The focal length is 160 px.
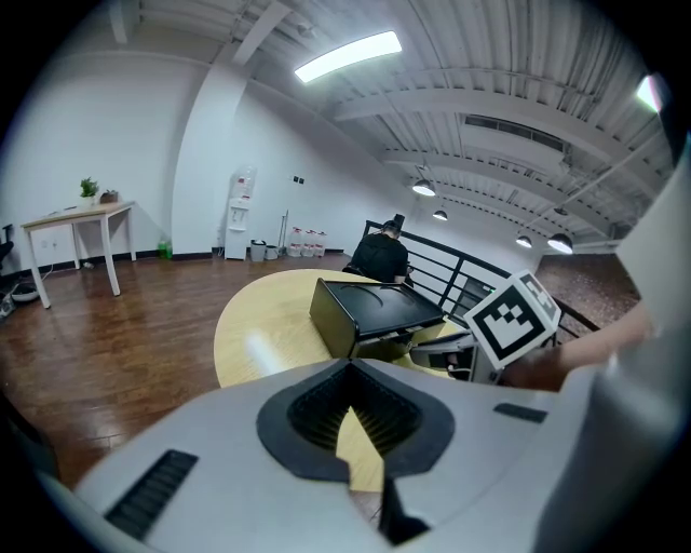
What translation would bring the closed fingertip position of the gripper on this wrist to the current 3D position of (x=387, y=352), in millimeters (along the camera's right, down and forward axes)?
(48, 57, 115)

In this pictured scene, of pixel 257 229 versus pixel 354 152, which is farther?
pixel 354 152

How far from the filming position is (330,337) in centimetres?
23.7

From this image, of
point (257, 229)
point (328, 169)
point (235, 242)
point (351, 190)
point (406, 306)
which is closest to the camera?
point (406, 306)

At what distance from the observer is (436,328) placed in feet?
0.94

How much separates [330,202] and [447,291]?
8.935ft

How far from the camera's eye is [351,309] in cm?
24.1

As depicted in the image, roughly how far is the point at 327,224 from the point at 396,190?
276.6cm

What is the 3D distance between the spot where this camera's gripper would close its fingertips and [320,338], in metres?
0.18

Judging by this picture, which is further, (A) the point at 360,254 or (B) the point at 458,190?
(B) the point at 458,190

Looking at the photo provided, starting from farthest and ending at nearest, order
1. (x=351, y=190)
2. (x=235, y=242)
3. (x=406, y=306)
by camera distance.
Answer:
(x=351, y=190)
(x=235, y=242)
(x=406, y=306)

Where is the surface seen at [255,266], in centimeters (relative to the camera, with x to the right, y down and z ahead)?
(-130.3, -16.4, 208.4)

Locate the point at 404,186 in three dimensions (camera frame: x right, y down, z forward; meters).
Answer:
(1.826, -3.027, 4.801)

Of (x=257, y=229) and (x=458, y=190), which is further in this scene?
(x=458, y=190)

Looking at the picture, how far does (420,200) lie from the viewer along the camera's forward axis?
525.0 centimetres

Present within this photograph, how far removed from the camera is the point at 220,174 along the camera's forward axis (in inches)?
63.60

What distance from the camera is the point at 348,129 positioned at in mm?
2560

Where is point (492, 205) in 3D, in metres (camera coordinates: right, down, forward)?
(4.073, -2.049, 3.489)

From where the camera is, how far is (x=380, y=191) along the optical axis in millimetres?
4064

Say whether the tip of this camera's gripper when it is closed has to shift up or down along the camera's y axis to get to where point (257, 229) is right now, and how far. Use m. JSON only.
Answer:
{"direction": "up", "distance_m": 0.837}

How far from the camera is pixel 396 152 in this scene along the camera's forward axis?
127.53 inches

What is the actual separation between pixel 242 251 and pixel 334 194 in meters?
2.12

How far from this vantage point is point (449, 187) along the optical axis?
13.312 feet

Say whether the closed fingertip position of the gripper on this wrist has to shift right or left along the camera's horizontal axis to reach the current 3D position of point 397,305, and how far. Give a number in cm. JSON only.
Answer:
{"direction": "right", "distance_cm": 8.5}

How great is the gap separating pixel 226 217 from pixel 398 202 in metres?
4.86

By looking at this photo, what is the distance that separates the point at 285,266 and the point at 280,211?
38.92 inches

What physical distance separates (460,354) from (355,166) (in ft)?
13.02
